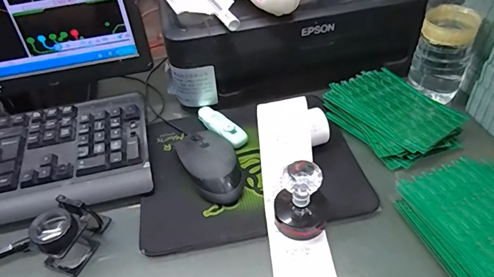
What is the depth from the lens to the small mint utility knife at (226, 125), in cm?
49.9
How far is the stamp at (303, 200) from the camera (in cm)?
37.0
